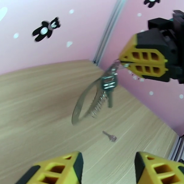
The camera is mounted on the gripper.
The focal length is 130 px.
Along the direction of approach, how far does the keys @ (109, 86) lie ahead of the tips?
about 10.1 cm

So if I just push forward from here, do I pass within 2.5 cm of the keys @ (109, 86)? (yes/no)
yes

